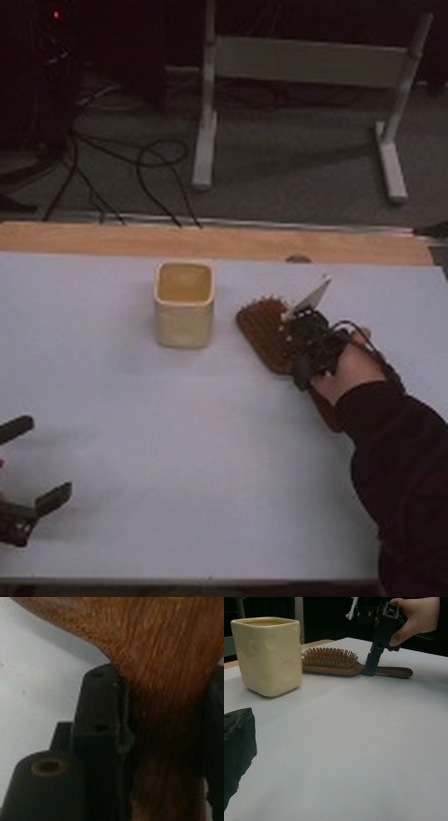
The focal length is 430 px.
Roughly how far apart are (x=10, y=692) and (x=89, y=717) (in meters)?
0.041

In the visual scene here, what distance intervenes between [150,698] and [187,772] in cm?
1.7

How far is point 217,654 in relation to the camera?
7.7 centimetres

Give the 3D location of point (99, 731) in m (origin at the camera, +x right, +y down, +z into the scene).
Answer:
(-0.002, 0.003, 0.069)

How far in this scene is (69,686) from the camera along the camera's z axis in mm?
106

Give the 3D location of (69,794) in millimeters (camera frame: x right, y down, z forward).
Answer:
(-6, 12, 62)

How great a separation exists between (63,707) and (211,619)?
0.047m

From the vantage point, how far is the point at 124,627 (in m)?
0.075

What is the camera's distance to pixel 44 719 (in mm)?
107

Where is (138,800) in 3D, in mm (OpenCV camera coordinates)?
(5, 17, 83)

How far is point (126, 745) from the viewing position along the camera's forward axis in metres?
0.073

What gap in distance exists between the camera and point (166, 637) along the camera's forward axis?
0.075 m

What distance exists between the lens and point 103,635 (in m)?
0.076

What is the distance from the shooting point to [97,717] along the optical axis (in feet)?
0.233

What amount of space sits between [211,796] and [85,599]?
4.2 cm

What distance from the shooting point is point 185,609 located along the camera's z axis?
7.2cm
